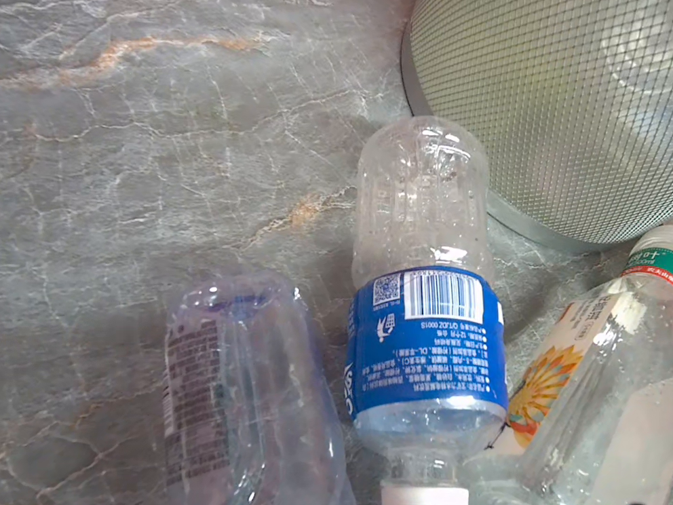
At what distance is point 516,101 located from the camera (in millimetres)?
218

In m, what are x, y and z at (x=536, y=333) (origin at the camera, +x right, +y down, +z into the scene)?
(0.112, 0.042, 0.241)

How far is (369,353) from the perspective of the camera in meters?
0.163

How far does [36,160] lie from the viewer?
206mm

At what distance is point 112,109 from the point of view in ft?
0.741

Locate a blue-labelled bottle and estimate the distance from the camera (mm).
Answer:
(424, 347), 153 mm

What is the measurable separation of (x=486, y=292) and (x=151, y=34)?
0.205 metres

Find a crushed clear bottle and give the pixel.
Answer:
(241, 432)

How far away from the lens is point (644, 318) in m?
0.189

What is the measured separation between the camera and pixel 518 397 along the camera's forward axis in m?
0.184

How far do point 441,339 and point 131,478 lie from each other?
0.118 m

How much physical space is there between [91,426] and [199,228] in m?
0.083

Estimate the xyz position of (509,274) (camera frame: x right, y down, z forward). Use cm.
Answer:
(10.1, 1.2, 25.3)

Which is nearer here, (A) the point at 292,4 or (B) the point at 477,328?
(B) the point at 477,328

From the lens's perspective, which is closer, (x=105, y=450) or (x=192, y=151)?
(x=105, y=450)

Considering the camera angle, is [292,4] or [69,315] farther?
[292,4]

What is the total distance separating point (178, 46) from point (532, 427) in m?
0.237

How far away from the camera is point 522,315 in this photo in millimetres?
243

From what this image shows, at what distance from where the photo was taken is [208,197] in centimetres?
22.1
